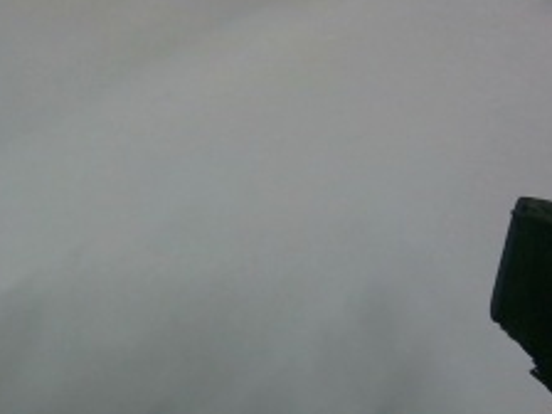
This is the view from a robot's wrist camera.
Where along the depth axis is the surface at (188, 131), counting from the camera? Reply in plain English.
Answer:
The z-distance from the camera to the surface at (188, 131) is 193mm.
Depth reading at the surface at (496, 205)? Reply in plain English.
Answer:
Measured from the camera, the surface at (496, 205) is 194mm away.
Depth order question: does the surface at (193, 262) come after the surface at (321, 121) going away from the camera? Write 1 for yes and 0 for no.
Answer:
0
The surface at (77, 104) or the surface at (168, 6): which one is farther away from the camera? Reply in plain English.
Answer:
Comparing the surface at (77, 104) with the surface at (168, 6), the object at greater depth is the surface at (168, 6).
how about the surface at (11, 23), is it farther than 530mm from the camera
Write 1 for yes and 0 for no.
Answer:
0
